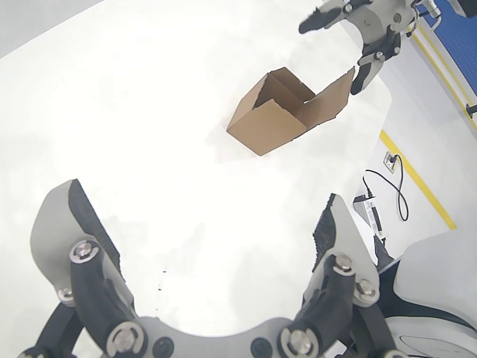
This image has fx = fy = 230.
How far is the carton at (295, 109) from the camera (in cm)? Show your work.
Real size ≈ 10.6 cm
Endpoints: (274, 70), (307, 131)
Size in pixels = √((307 − 274)² + (131 − 70)²) = 69 px
Depth = focal length × real size / size in pixels = 230 × 10.6 / 69 = 35.3 cm
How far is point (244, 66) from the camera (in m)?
0.441
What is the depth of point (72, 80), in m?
0.301
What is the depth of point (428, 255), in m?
0.444
